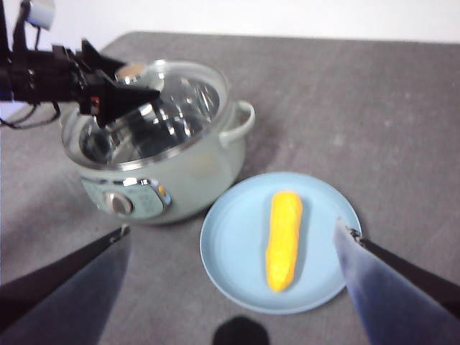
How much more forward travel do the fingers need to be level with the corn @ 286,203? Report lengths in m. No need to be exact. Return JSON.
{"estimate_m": 0.25}
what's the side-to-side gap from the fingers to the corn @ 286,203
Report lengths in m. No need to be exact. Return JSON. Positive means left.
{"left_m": -0.07}
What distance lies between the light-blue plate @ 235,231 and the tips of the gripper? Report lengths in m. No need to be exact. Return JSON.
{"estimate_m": 0.31}
